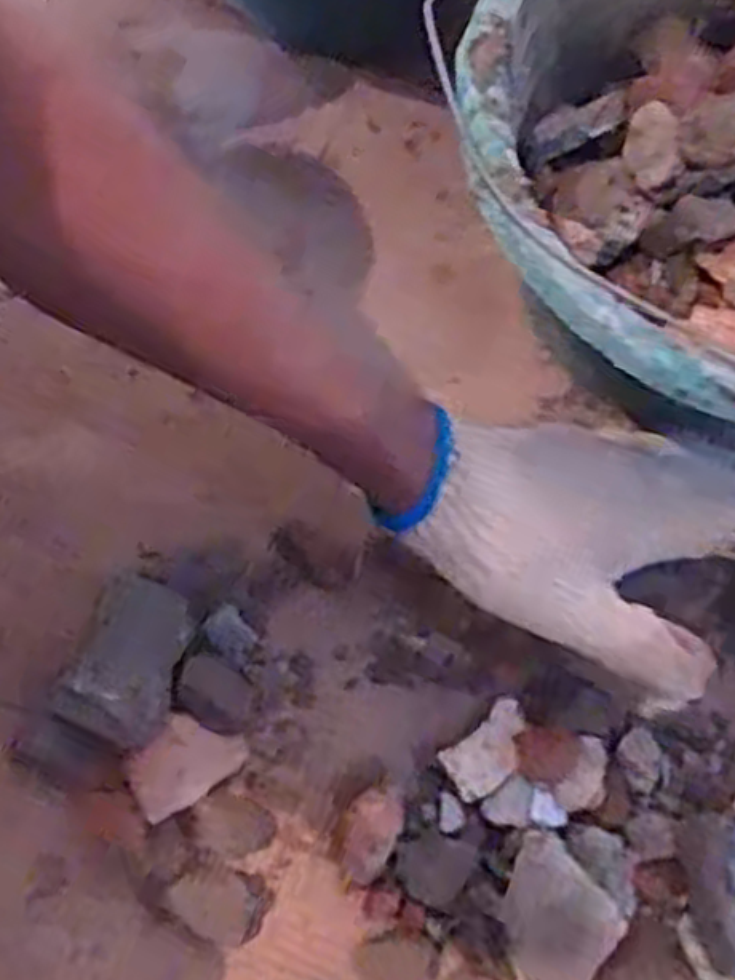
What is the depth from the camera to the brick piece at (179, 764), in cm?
50.2
